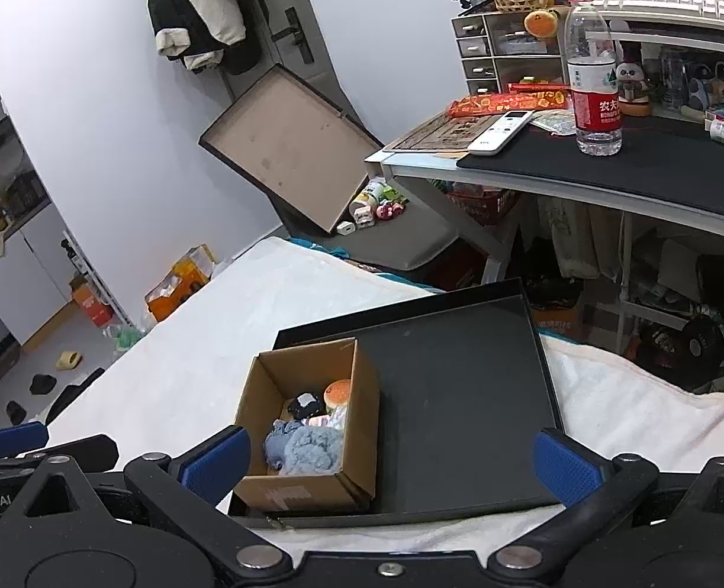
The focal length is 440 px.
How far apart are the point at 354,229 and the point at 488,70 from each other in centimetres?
51.4

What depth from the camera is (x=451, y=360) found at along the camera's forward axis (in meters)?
0.612

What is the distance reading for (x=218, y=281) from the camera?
42.13 inches

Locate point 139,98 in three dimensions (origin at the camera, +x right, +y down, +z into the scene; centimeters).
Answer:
(-95.9, -84.8, 158.6)

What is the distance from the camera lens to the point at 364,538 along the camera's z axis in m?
0.439

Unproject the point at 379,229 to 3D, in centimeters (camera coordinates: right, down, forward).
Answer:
(4.3, -16.0, 107.9)

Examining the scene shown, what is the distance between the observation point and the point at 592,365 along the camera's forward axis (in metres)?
0.503

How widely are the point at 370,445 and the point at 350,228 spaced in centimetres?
70.0

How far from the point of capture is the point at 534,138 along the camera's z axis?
0.579m

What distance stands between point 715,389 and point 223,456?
868 mm

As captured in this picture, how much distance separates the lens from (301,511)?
0.486 meters

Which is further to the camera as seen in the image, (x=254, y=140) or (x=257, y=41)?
(x=257, y=41)

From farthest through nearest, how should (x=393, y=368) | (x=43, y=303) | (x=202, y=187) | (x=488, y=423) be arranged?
1. (x=43, y=303)
2. (x=202, y=187)
3. (x=393, y=368)
4. (x=488, y=423)

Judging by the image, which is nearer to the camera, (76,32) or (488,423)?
(488,423)

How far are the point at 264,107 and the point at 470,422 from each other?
0.975 m

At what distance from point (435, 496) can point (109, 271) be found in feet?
5.747

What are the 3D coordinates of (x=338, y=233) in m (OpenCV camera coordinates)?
(-0.060, -0.154, 1.111)

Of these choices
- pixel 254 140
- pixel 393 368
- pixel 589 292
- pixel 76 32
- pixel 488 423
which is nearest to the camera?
pixel 488 423

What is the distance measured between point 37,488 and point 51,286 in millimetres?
3165

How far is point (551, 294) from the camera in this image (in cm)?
95.7

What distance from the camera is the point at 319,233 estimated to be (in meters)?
1.107

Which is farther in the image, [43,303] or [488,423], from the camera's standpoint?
[43,303]

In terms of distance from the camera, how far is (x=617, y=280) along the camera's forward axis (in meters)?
0.801
